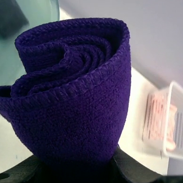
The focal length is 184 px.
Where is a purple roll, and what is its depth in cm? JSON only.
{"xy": [72, 99], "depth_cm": 6.4}
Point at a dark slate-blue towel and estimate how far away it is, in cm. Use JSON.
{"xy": [1, 12], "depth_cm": 30.6}
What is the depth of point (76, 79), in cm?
6.2
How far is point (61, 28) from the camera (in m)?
0.10
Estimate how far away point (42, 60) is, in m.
0.09
